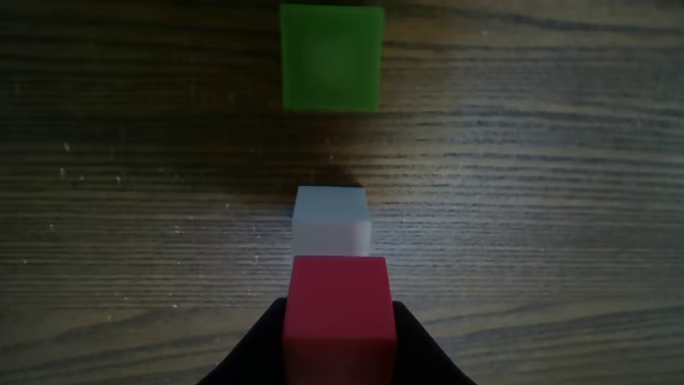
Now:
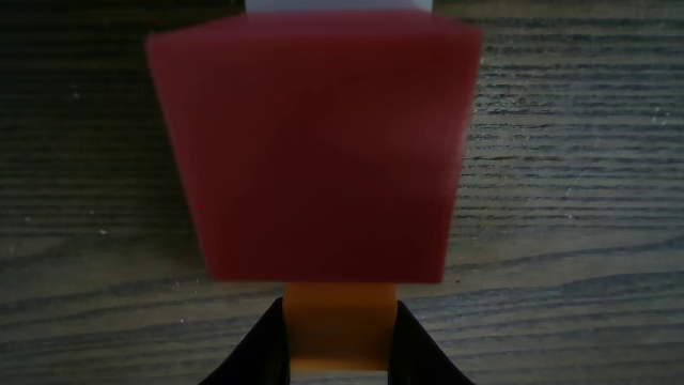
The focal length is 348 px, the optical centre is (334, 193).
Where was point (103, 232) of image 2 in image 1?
[174, 306]
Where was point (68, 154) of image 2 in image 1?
[164, 261]
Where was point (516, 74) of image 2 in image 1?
[423, 225]
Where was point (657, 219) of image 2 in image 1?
[510, 296]
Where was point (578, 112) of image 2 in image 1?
[457, 243]
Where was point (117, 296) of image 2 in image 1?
[174, 347]
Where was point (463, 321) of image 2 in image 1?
hidden
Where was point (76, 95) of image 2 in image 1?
[177, 231]
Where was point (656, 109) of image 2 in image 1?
[496, 241]
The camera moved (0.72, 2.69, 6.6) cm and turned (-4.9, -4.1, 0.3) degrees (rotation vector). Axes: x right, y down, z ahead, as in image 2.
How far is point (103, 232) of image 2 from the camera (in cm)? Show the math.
Match in image 1: (174, 306)
Lens distortion: small
With the camera's turn undone = (174, 306) rotated by (4.9, 4.1, -0.3) degrees = (207, 272)
Parallax in x = 207 - 103 = 104 px
Pixels from centre = 207 - 334 = -127 px
Depth = (focal length · move right - pixels from centre · move ahead) / parallax = (348 · 0.72 - (-127) · 6.6) / 104 = (250.56 - (-838.2)) / 104 = 1088.76 / 104 = 10.5 cm
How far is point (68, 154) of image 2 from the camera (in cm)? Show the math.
Match in image 1: (164, 261)
Lens distortion: small
With the camera's turn undone = (164, 261) rotated by (4.9, 4.1, -0.3) degrees = (196, 230)
Parallax in x = 196 - 68 = 128 px
Pixels from centre = 196 - 334 = -138 px
Depth = (focal length · move right - pixels from centre · move ahead) / parallax = (348 · 0.72 - (-138) · 6.6) / 128 = (250.56 - (-910.8)) / 128 = 1161.36 / 128 = 9.1 cm
